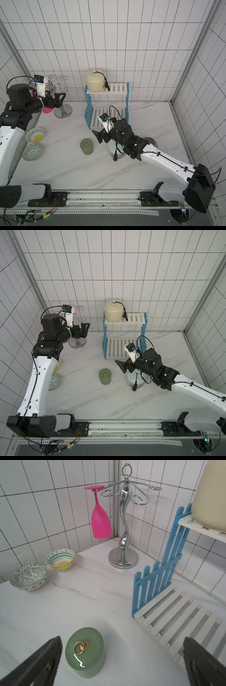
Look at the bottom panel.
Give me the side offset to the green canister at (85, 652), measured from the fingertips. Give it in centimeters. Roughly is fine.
8 cm to the left
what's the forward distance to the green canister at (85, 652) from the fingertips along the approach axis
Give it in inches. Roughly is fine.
4 in
